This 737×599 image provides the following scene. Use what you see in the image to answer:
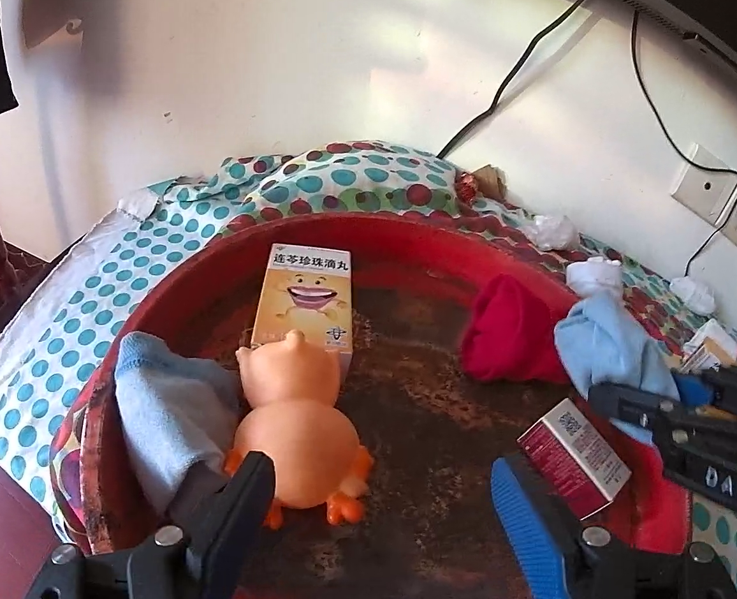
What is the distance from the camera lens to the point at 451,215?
0.399 meters

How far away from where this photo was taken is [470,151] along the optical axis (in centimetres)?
46.2

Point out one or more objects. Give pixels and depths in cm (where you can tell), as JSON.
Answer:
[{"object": "maroon box", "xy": [577, 455], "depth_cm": 16.9}, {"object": "orange rubber toy", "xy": [296, 419], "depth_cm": 14.2}, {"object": "wall socket", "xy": [706, 189]}, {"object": "yellow medicine box", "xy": [302, 305], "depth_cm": 20.8}, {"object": "big red basin", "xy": [388, 223], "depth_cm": 28.7}, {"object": "light blue sock", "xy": [171, 413], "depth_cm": 12.5}]

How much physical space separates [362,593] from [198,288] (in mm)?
178

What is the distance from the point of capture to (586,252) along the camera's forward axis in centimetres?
43.5

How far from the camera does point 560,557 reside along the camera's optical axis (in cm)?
5.8

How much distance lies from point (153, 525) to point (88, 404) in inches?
2.27

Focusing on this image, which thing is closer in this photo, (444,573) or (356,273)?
(444,573)

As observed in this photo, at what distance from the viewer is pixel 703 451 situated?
0.093m

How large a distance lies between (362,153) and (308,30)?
204 millimetres

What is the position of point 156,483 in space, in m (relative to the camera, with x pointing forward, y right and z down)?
(0.121, -0.082, 0.067)

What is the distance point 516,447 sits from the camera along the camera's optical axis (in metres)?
0.201

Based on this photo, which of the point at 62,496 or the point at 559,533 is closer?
the point at 559,533

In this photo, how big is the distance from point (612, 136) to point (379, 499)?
47.2cm

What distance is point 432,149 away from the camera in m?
0.476

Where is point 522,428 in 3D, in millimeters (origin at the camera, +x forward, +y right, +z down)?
(212, 92, 76)

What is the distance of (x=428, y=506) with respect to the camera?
166 millimetres

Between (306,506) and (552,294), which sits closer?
(306,506)
